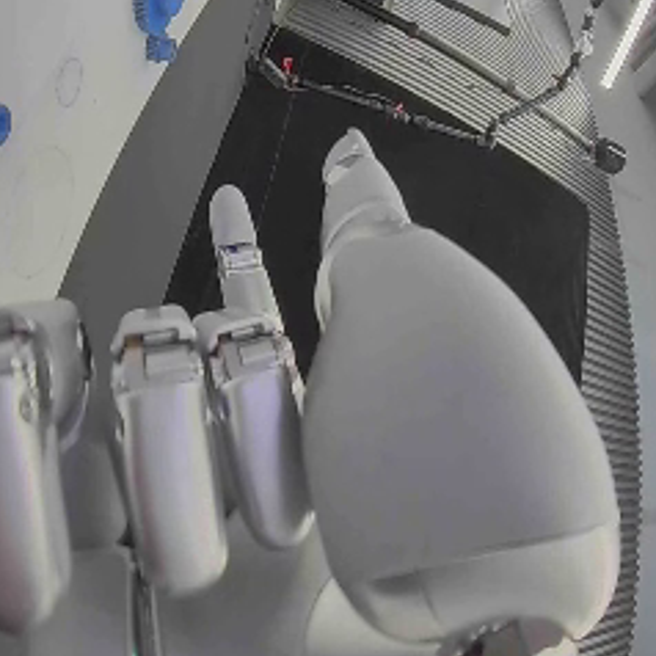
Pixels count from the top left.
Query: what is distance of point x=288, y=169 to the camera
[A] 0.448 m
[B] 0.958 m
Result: [B] 0.958 m
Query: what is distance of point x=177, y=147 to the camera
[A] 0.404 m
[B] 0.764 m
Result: [A] 0.404 m
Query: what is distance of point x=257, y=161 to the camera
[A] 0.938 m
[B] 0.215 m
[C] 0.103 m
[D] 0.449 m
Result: [A] 0.938 m
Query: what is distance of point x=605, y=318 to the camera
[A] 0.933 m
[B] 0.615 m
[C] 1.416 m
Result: [C] 1.416 m
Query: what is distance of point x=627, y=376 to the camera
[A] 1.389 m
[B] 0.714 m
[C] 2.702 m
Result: [A] 1.389 m
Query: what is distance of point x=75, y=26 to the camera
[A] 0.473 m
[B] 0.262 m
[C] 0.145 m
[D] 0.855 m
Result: [C] 0.145 m
